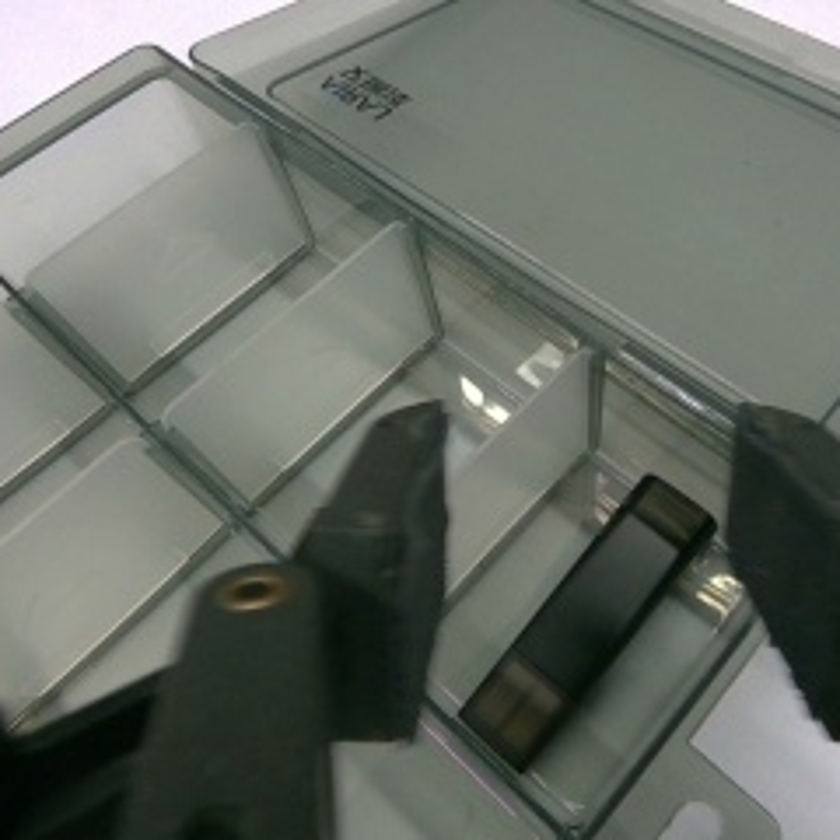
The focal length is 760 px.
The real width of the black USB stick seen at (x=656, y=533) is roughly 0.016 m.
Seen from the camera, the black USB stick seen at (x=656, y=533) lies at a depth of 0.151 m.
Based on the photo, the length of the black USB stick seen at (x=656, y=533) is estimated at 0.060 m.
